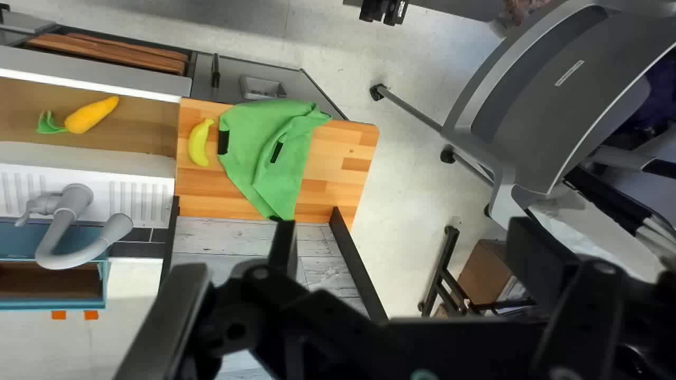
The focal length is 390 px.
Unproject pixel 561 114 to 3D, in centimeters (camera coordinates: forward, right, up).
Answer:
(76.8, 44.2, 15.1)

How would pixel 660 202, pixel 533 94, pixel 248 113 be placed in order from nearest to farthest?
pixel 248 113 → pixel 533 94 → pixel 660 202

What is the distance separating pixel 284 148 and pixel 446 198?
1017mm

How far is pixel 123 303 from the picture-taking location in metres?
1.523

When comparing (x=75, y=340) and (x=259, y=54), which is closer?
(x=259, y=54)

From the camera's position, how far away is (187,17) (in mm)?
1117

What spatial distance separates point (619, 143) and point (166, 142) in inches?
51.14

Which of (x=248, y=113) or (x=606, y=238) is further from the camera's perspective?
(x=606, y=238)

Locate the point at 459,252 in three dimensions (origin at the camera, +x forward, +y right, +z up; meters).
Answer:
(1.746, 0.545, -0.279)

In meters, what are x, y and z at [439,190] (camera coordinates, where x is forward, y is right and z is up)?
(1.554, 0.405, 0.000)

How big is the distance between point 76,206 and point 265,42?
733 millimetres

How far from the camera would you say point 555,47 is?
0.836 meters

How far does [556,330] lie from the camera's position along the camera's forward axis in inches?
3.24

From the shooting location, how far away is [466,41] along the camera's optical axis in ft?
4.360

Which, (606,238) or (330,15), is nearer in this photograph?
(606,238)

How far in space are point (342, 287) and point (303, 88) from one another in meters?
0.579

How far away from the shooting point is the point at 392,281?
5.709 feet

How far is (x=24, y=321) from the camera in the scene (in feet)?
4.822

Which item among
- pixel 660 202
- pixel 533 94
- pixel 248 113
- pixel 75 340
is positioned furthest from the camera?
pixel 75 340

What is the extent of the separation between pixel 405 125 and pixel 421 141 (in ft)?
0.311

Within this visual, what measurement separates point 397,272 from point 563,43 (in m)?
1.138

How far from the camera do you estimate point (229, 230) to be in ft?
2.524

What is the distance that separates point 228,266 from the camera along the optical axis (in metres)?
0.676
